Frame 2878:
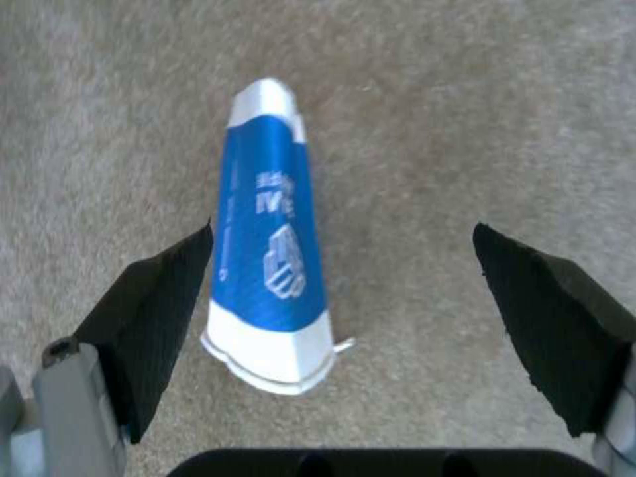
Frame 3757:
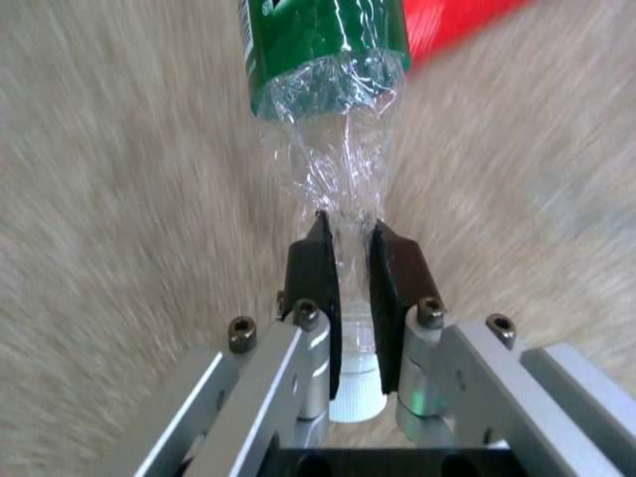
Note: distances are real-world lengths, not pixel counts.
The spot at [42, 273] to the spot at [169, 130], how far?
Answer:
102mm
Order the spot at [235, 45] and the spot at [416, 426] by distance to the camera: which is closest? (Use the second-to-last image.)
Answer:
the spot at [416, 426]
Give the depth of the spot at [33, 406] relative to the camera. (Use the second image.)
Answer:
176mm
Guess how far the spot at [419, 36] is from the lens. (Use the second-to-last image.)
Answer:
202mm
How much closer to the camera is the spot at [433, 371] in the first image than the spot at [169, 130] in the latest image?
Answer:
32mm
